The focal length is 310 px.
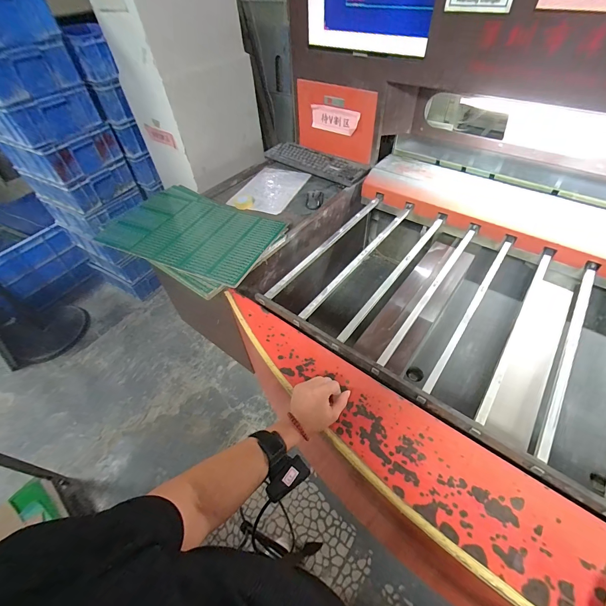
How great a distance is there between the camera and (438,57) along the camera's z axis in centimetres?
81.9

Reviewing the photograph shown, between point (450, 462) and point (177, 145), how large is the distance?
5.395ft

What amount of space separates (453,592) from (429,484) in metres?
0.91

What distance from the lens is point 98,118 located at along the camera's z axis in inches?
57.29

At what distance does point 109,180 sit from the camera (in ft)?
5.35

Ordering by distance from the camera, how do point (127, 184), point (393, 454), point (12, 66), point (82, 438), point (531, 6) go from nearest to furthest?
point (393, 454), point (531, 6), point (12, 66), point (82, 438), point (127, 184)

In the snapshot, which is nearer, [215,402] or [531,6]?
[531,6]

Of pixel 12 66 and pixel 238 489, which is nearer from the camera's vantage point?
pixel 238 489

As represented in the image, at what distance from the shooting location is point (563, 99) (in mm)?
724

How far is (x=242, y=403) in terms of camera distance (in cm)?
148.8

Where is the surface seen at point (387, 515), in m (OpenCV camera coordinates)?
(0.308, 0.777, 1.128)

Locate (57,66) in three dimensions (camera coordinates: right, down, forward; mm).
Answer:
(-1010, -975, 1273)

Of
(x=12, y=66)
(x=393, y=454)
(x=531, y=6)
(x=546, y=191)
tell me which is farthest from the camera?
(x=12, y=66)

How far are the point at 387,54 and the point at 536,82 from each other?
15.62 inches

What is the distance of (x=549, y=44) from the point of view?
67.9 centimetres

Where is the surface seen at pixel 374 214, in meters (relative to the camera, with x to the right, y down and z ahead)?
(0.332, -0.412, 1.415)

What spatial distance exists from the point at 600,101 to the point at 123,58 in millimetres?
1732

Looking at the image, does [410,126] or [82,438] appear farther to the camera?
[82,438]

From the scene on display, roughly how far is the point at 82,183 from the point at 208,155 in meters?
0.62

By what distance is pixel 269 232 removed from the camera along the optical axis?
91.6cm

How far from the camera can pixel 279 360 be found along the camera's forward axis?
2.104ft

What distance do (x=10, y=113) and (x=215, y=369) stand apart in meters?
1.36

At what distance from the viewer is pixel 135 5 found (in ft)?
3.53
